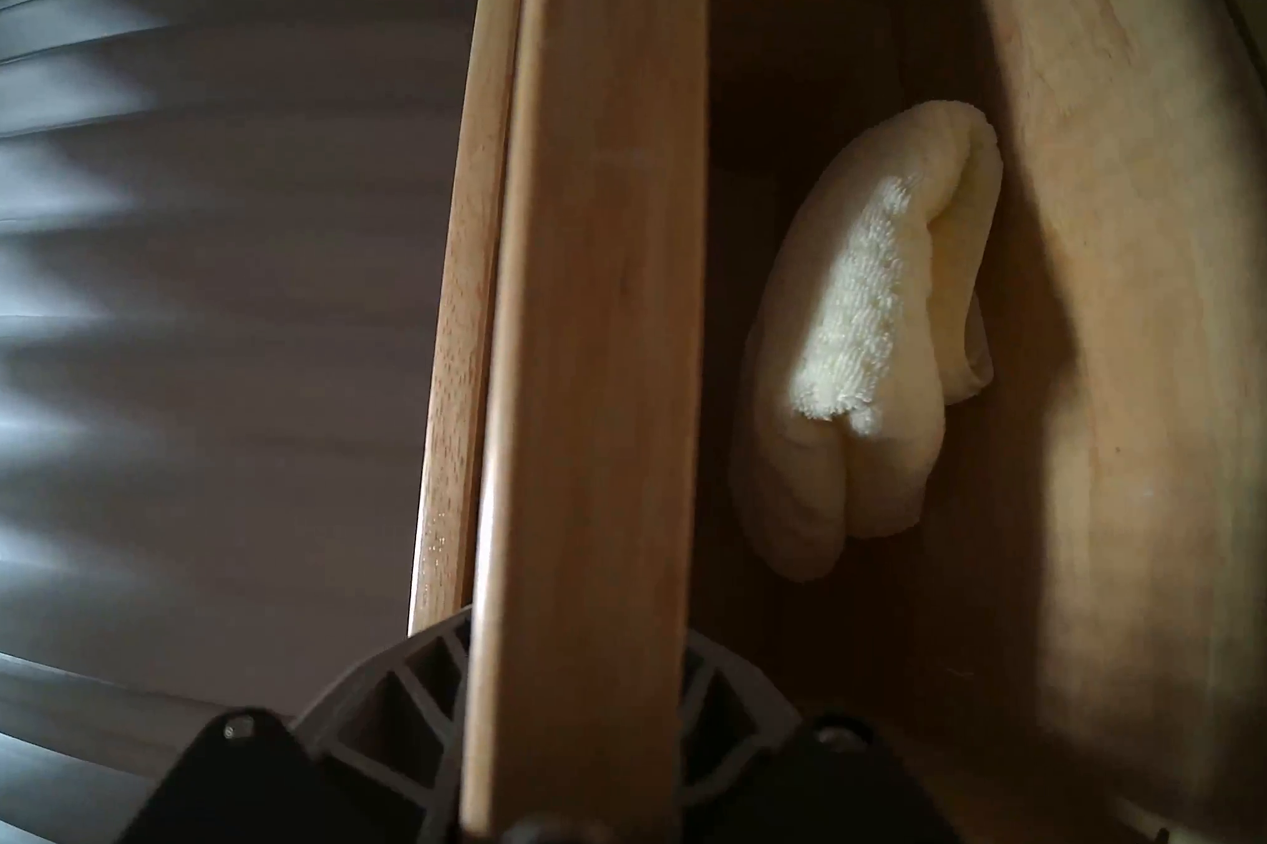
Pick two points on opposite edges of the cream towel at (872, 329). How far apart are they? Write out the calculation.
Physical span ≈ 18.2 cm
Endpoints: (844, 537), (902, 112)
Span in the image = √((902 − 844)² + (537 − 112)²) = 429 px
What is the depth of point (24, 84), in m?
1.10
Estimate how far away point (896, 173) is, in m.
0.20
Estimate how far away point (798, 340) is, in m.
0.20
